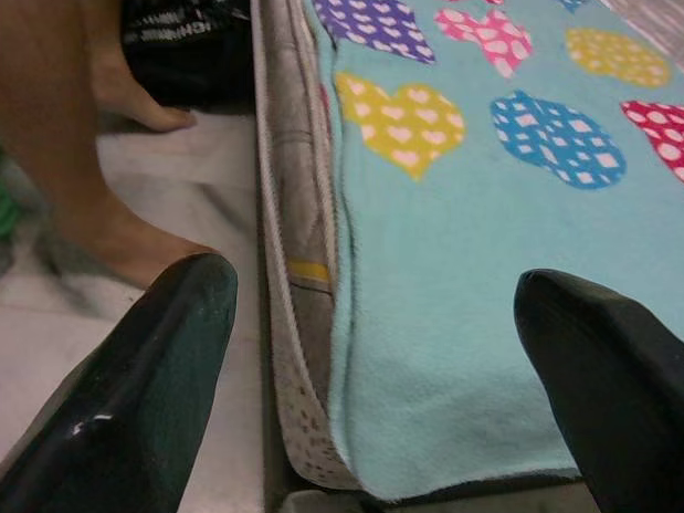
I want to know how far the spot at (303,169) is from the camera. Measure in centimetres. 35 centimetres
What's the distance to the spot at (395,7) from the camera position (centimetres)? 51 centimetres
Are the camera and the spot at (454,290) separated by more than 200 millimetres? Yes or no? yes
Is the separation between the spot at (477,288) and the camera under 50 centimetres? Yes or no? yes
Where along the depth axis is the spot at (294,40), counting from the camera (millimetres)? 443 millimetres
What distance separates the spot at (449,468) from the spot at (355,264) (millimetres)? 129 millimetres
